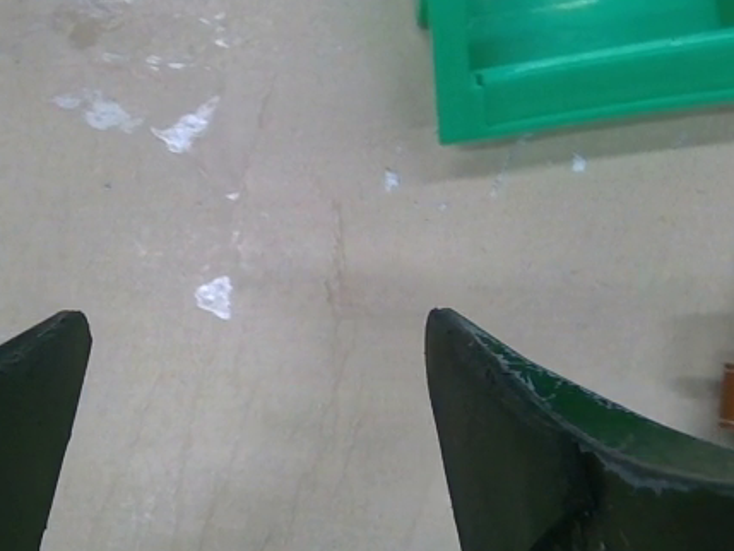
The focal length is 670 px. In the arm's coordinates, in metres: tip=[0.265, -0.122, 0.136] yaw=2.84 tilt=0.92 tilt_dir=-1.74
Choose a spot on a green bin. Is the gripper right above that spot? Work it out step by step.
Green bin: at (591, 79)
Where the gripper would land: (317, 297)
Gap right in the picture ≈ 0.094 m
Gap up in the picture ≈ 0.072 m
Picture right, in the arm's axes = (cos(yaw), sin(yaw)) = (cos(2.84), sin(2.84)) = (-0.955, 0.297)
Picture up, in the arm's axes = (-sin(yaw), cos(yaw)) = (-0.297, -0.955)
Move = gap right × picture right + gap up × picture up = 0.094 × (-0.955, 0.297) + 0.072 × (-0.297, -0.955) = (-0.111, -0.041) m
Goal = tip + move = (0.265, -0.122) + (-0.111, -0.041) = (0.154, -0.163) m
Length of the move = √((-0.111)² + (-0.041)²) = 0.118 m
Lined up (within 0.02 m)? 0.118 ≥ 0.02, so no
